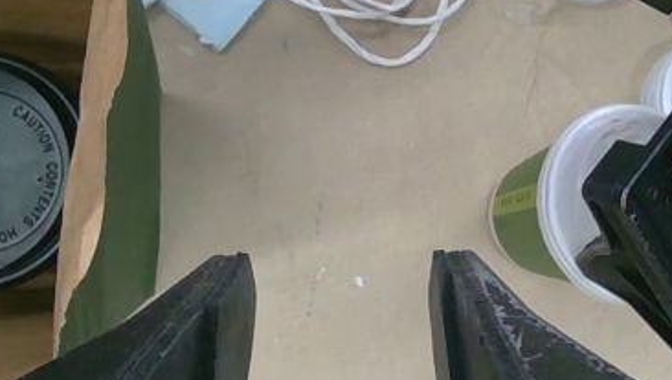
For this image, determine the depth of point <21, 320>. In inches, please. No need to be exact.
Around 13 in
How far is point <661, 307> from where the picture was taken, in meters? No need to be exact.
Around 0.24 m
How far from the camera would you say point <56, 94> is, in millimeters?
Around 290 mm
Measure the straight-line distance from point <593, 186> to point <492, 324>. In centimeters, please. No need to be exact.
Around 13 cm
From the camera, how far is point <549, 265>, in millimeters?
Around 383 mm
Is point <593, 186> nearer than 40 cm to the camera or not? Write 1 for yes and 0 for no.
1
